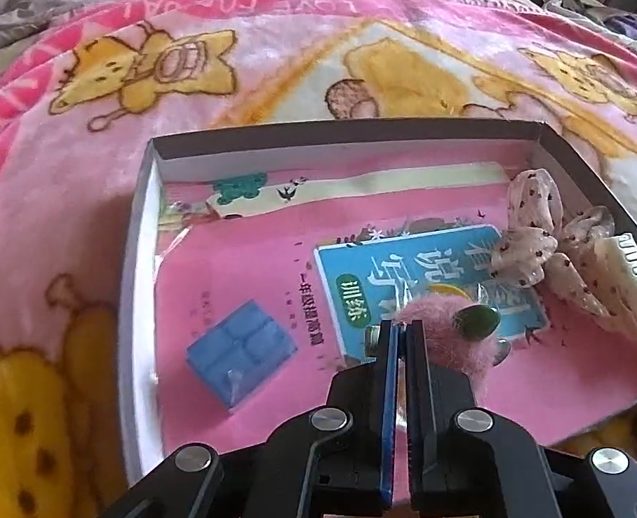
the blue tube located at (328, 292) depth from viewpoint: blue tube not visible
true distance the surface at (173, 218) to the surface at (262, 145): 8 cm
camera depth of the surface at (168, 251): 25 cm
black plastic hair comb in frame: no
